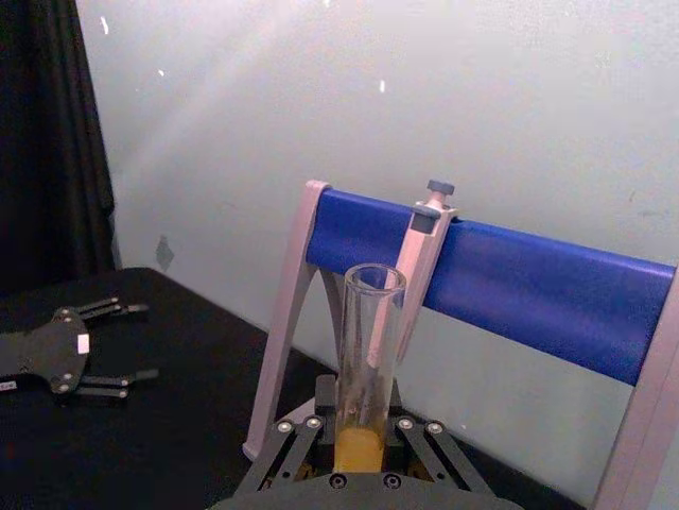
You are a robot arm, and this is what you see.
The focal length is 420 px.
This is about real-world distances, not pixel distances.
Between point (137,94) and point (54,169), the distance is two hundred eighty-three millimetres.
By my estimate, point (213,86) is six hundred five millimetres from the camera.
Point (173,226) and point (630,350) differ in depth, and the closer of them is point (630,350).
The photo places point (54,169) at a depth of eight hundred sixty-three millimetres.
